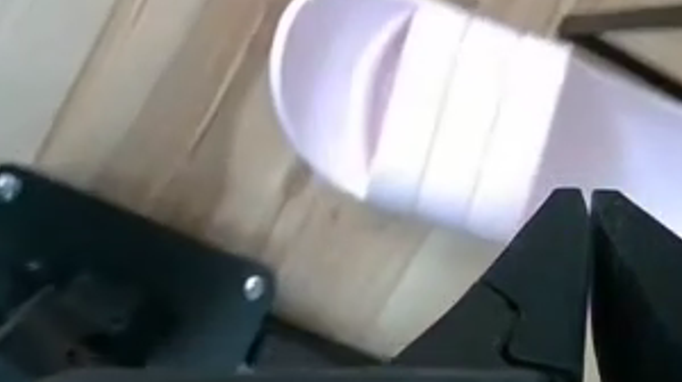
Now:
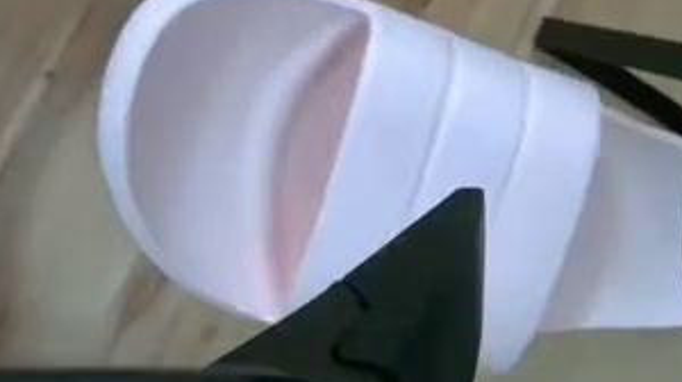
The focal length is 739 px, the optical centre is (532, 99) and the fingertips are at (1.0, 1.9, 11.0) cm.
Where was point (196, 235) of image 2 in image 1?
[321, 139]
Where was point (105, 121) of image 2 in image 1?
[272, 69]
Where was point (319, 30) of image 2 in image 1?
[393, 15]
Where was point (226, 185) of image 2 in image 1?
[341, 108]
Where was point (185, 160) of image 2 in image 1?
[318, 91]
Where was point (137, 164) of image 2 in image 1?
[291, 90]
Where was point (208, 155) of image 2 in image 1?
[331, 89]
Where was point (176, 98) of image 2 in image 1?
[313, 53]
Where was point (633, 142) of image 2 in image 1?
[639, 105]
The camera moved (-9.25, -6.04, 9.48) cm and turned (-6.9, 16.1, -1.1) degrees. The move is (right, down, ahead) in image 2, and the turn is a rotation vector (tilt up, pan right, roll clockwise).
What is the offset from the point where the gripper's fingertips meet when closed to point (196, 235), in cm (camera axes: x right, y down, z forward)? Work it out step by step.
In image 1: (321, 139)
Lens distortion: small
Without the rotation = (321, 139) rotated by (6.9, -16.1, 1.1) degrees = (69, 42)
Shift in y = 42 - 235 = -193 px
Pixels from centre = 42 - 99 = -57 px
Depth = (focal length · move down - pixels from centre · move ahead) / shift = (739 · (-6.04) - (-57) · 9.48) / (-193) = (-4463.56 - (-540.36)) / (-193) = -3923.2 / (-193) = 20.3 cm
Right of the camera = (x - centre x) · depth / focal length = (196 - 532) · 20.3 / 739 = -9.2 cm
Down from the camera = (y - centre y) · depth / focal length = (235 - 99) · 20.3 / 739 = 3.7 cm
From the fingertips = (right, down, depth) - fingertips = (-9.2, 3.7, 20.3) - (1.0, 1.9, 11.0) = (-10.2, 1.8, 9.3) cm
Would closing now pinch that exact spot? no
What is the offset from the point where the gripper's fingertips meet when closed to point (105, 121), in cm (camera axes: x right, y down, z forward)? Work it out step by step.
In image 1: (272, 69)
Lens distortion: small
Without the rotation = (272, 69) rotated by (6.9, -16.1, 1.1) degrees = (1, -42)
Shift in y = -42 - 121 = -163 px
Pixels from centre = -42 - 99 = -141 px
Depth = (focal length · move down - pixels from centre · move ahead) / shift = (739 · (-6.04) - (-141) · 9.48) / (-163) = (-4463.56 - (-1336.68)) / (-163) = -3126.88 / (-163) = 19.2 cm
Right of the camera = (x - centre x) · depth / focal length = (105 - 532) · 19.2 / 739 = -11.1 cm
Down from the camera = (y - centre y) · depth / focal length = (121 - 99) · 19.2 / 739 = 0.6 cm
From the fingertips = (right, down, depth) - fingertips = (-11.1, 0.6, 19.2) - (1.0, 1.9, 11.0) = (-12.1, -1.3, 8.2) cm
Would closing now pinch that exact spot? no
